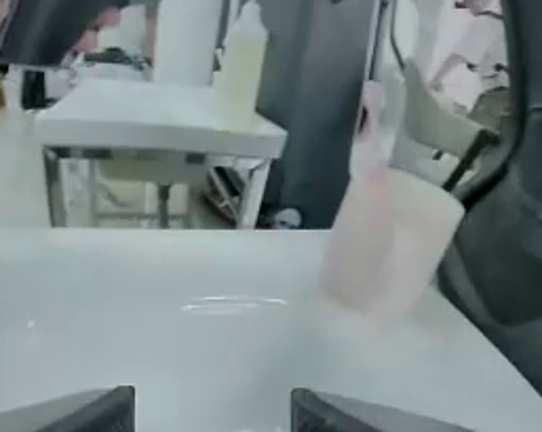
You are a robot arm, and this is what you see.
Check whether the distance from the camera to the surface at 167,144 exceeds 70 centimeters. no
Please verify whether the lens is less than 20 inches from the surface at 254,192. no
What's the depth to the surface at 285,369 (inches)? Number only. 7.0
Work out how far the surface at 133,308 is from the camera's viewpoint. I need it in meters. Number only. 0.187
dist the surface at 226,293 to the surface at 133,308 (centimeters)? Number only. 6.6
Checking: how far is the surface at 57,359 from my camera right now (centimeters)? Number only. 13.9
